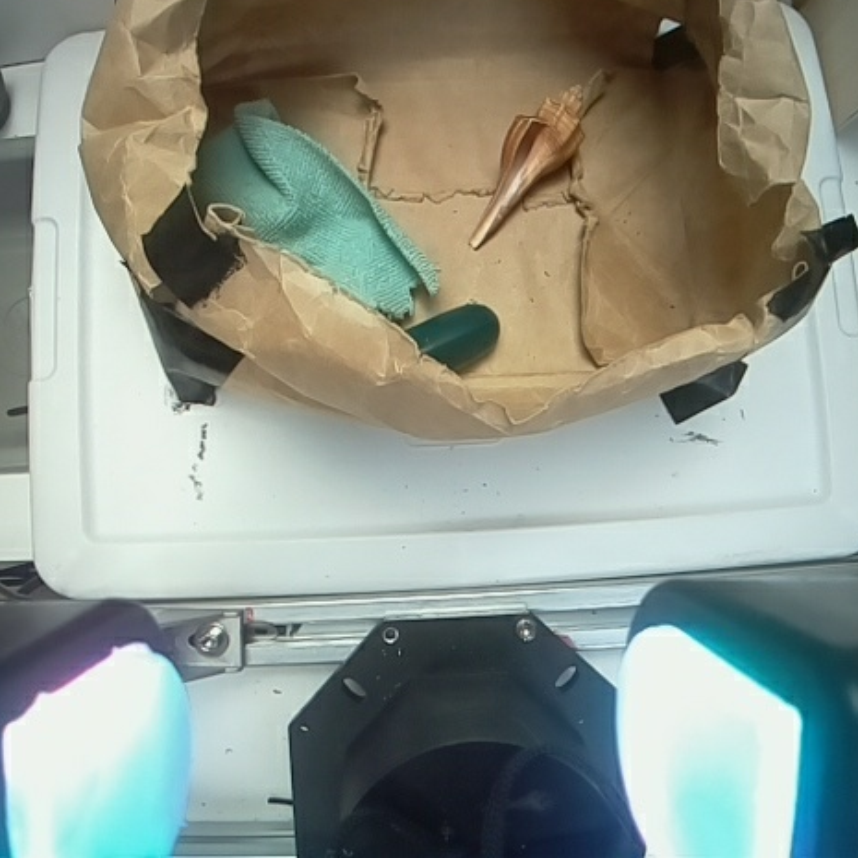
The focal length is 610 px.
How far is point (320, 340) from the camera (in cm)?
17.2
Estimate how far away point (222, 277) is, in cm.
18.0
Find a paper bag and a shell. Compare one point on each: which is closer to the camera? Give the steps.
Paper bag: at (429, 388), depth: about 16.6 cm
Shell: at (537, 155), depth: about 28.0 cm
Depths: 16.6 < 28.0
Closer: paper bag
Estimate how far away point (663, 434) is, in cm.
28.8
